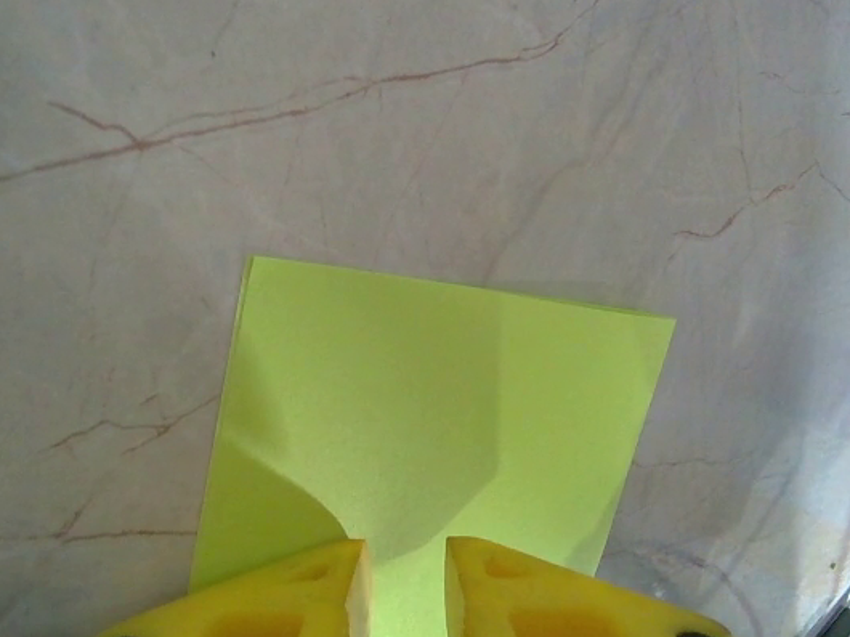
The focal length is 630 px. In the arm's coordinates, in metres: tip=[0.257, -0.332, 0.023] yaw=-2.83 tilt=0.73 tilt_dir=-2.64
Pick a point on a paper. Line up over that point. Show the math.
Paper: at (401, 411)
Where the gripper would land: (385, 557)
Gap right in the picture ≈ 0.003 m
Gap up in the picture ≈ 0.024 m
Picture right, in the arm's axes = (cos(yaw), sin(yaw)) = (cos(-2.83), sin(-2.83)) = (-0.952, -0.307)
Picture up, in the arm's axes = (-sin(yaw), cos(yaw)) = (0.307, -0.952)
Move = gap right × picture right + gap up × picture up = 0.003 × (-0.952, -0.307) + 0.024 × (0.307, -0.952) = (0.005, -0.024) m
Target = tip + move = (0.257, -0.332) + (0.005, -0.024) = (0.262, -0.356) m
Length of the move = √(0.005² + (-0.024)²) = 0.025 m
Lined up before the move (within 0.02 m)? 0.025 ≥ 0.02, so no
